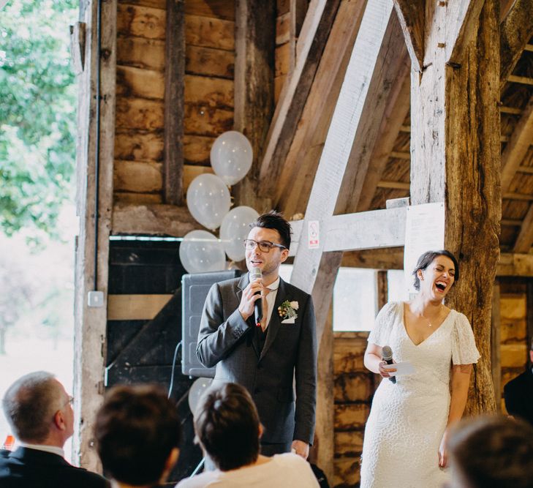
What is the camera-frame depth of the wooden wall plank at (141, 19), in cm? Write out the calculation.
Edges: (117, 17), (165, 25)
True span parallel to the image plane ≈ 36.9 cm
Span in the image = sqrt((165 - 117)^2 + (25 - 17)^2) = 49 px
Focal length ≈ 710 px
Depth = focal length * true span / span in the image = 710 * 36.9 / 49 = 534.7 cm
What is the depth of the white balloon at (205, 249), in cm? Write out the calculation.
Edges: (178, 252), (224, 252)
True span parallel to the image plane ≈ 32.2 cm
Span in the image = 224 - 178 = 46 px
Depth = focal length * true span / span in the image = 710 * 32.2 / 46 = 497.0 cm
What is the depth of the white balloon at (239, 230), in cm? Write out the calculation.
Edges: (247, 206), (229, 259)
True span parallel to the image plane ≈ 38.6 cm
Span in the image = sqrt((247 - 229)^2 + (259 - 206)^2) = 56 px
Depth = focal length * true span / span in the image = 710 * 38.6 / 56 = 489.4 cm
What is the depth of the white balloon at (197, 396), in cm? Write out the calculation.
Edges: (212, 378), (191, 413)
True span parallel to the image plane ≈ 28.8 cm
Span in the image = sqrt((212 - 191)^2 + (413 - 378)^2) = 41 px
Depth = focal length * true span / span in the image = 710 * 28.8 / 41 = 498.7 cm
